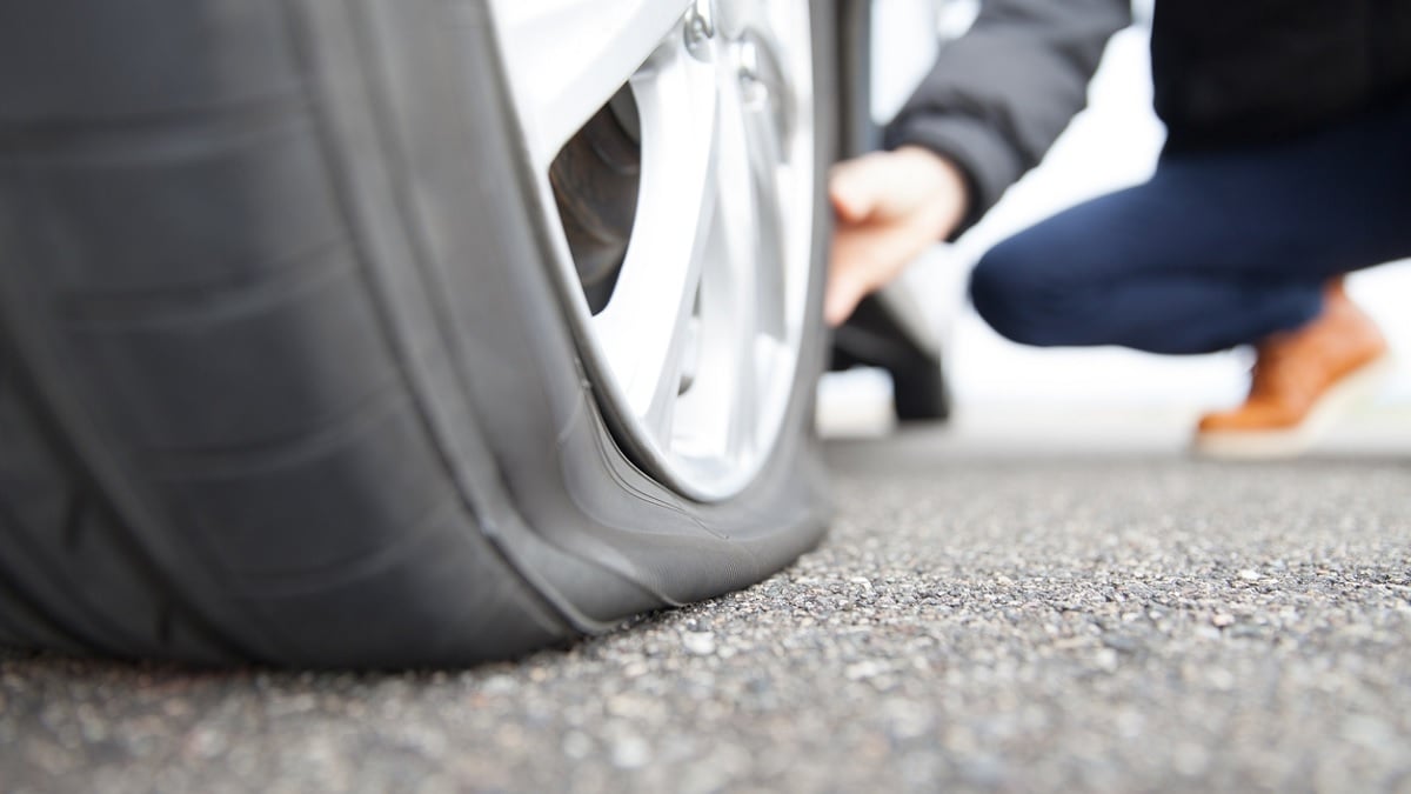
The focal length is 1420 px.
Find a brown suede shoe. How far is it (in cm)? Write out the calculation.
Pixel: (1299, 385)
Opposite edges: (1212, 456), (1370, 321)
Size in pixels = √((1370 - 1212)² + (456 - 321)²) = 208 px
True size ≈ 20.2 cm
Distance = focal length · true size / size in pixels = 1420 · 20.2 / 208 = 137.9 cm
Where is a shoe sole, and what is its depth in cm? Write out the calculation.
Pixel: (1303, 428)
Opposite edges: (1202, 456), (1390, 373)
Size in pixels = √((1390 - 1202)² + (456 - 373)²) = 206 px
True size ≈ 19.9 cm
Distance = focal length · true size / size in pixels = 1420 · 19.9 / 206 = 137.2 cm
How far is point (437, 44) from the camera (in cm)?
61.2
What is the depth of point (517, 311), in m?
0.64
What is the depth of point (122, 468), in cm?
59.7
